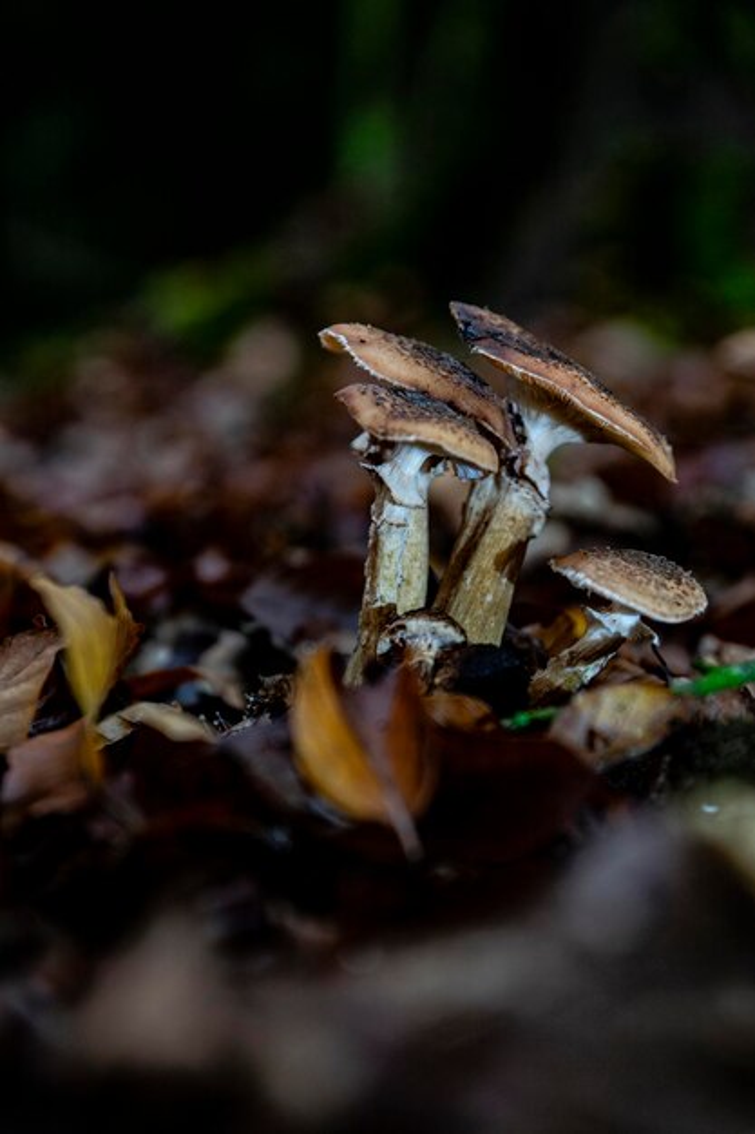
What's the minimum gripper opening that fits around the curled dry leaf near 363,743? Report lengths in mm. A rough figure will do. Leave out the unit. 39
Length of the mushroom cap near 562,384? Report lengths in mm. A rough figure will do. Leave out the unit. 71
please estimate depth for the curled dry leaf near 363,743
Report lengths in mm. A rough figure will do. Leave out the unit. 335
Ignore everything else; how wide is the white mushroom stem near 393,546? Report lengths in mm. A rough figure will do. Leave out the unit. 16
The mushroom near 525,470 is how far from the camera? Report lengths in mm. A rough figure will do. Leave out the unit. 433
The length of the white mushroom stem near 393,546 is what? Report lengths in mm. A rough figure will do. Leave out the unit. 65
